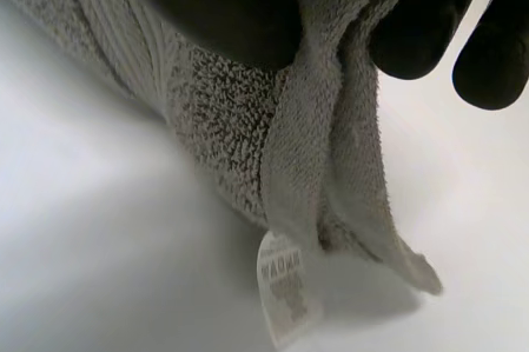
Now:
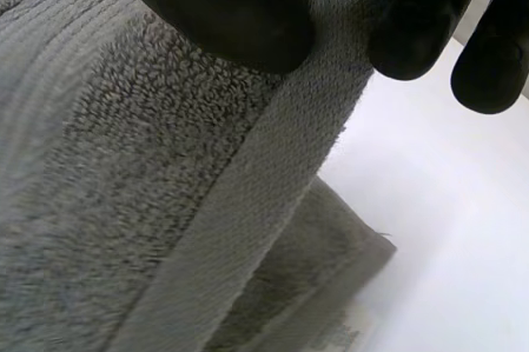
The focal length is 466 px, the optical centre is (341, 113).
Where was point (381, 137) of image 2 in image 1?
[499, 162]
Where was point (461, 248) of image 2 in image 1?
out of view
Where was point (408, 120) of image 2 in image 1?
[523, 149]
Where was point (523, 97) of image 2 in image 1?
out of view
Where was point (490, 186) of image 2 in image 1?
out of view
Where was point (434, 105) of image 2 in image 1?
out of view
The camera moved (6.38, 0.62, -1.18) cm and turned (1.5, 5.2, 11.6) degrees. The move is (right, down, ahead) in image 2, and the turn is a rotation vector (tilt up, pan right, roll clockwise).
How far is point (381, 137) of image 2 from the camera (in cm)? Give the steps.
Same point in image 1: (499, 162)
Lens distortion: small
With the camera's turn undone = (499, 162) rotated by (-1.5, -5.2, -11.6) degrees = (461, 145)
Parallax in x = 461 - 381 = 80 px
Pixels from centre = 461 - 341 = 120 px
Depth = (focal length * move right - pixels from centre * move ahead) / parallax = (466 * 6.38 - 120 * (-1.18)) / 80 = (2973.08 - (-141.6)) / 80 = 3114.68 / 80 = 38.9 cm
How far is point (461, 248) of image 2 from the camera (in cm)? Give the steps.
Same point in image 1: out of view, so can't triangulate
Estimated depth ≈ 33.0 cm
